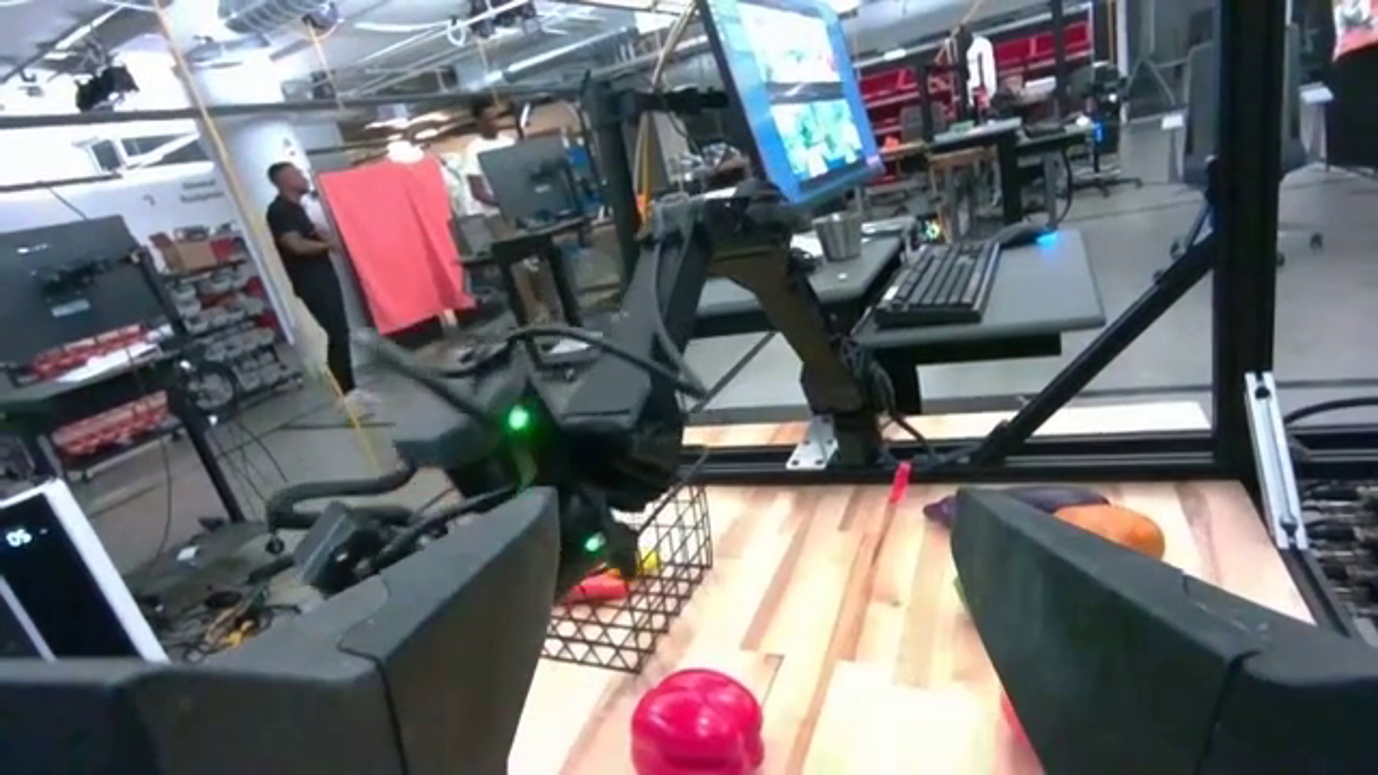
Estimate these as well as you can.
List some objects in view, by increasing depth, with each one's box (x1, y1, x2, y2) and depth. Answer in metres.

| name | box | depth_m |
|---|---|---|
| red bell pepper | [631, 670, 764, 775] | 0.441 |
| black keyboard | [874, 241, 999, 327] | 1.162 |
| computer monitor | [700, 0, 883, 207] | 1.223 |
| computer monitor | [0, 480, 166, 661] | 1.422 |
| black computer mouse | [993, 222, 1049, 248] | 1.424 |
| computer monitor | [0, 217, 166, 366] | 2.574 |
| computer monitor | [478, 136, 583, 226] | 4.436 |
| office chair | [1068, 62, 1143, 196] | 4.463 |
| red cloth | [319, 157, 472, 334] | 5.799 |

